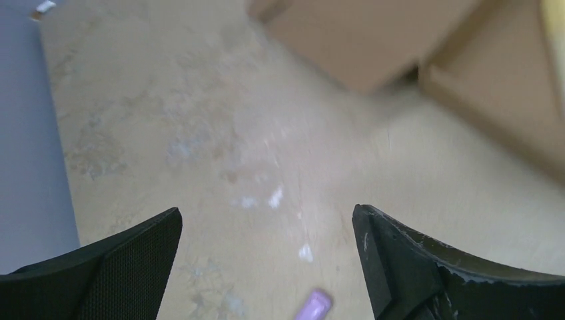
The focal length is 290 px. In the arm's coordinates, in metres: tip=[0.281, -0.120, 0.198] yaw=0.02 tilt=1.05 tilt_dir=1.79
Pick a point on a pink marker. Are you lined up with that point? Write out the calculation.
Pink marker: pixel (316, 307)
Spot straight below the gripper: (330, 212)
Offset right in the image ≈ -0.015 m
Offset up in the image ≈ -0.098 m
Image right, in the arm's axes = (cos(yaw), sin(yaw)) = (cos(0.02), sin(0.02)) = (1.000, 0.020)
Image up, in the arm's axes = (-sin(yaw), cos(yaw)) = (-0.020, 1.000)
Move = offset right × image right + offset up × image up = -0.015 × (1.000, 0.020) + (-0.098) × (-0.020, 1.000) = (-0.013, -0.098) m
New position = tip + move = (0.281, -0.120) + (-0.013, -0.098) = (0.268, -0.218) m
Length of the move = √((-0.013)² + (-0.098)²) = 0.099 m
Lined up (within 0.02 m)? 0.099 ≥ 0.02, so no
